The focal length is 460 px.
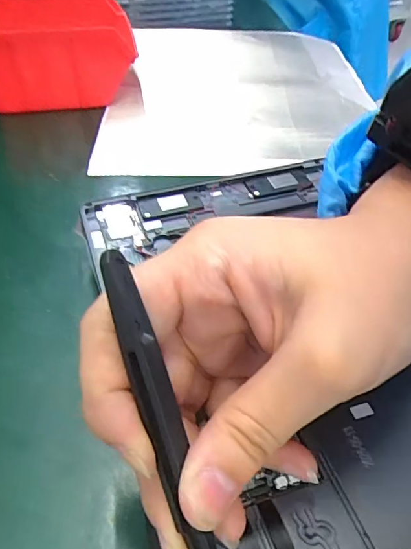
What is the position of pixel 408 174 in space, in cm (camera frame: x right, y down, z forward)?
(7.9, -3.9, 18.3)

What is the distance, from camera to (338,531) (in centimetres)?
15.0

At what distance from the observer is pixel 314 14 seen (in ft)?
2.826

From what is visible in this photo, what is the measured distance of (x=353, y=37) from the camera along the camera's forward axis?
0.981 meters

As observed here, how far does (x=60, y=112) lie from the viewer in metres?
0.405

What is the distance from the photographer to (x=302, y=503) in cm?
15.6

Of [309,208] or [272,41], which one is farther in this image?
[272,41]

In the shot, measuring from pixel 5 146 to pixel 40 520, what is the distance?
0.291 meters

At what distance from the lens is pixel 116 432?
120mm

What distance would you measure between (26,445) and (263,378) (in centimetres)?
12.0

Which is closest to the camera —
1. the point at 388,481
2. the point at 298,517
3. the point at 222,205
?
the point at 298,517

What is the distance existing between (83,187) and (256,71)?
0.241 metres

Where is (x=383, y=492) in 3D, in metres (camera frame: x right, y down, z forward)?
(0.068, 0.083, 0.172)

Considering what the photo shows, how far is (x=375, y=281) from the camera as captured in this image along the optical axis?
13.3cm

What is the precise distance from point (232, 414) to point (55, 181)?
0.835 feet

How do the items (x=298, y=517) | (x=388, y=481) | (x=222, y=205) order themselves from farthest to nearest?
(x=222, y=205) > (x=388, y=481) > (x=298, y=517)

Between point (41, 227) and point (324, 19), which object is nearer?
point (41, 227)

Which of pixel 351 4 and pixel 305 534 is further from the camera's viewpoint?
pixel 351 4

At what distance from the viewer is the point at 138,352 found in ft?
0.403

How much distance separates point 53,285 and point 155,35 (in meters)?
0.407

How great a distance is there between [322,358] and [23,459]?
0.449ft

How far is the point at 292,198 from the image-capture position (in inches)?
11.27

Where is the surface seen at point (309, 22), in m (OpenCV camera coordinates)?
(0.188, -0.458, 0.868)
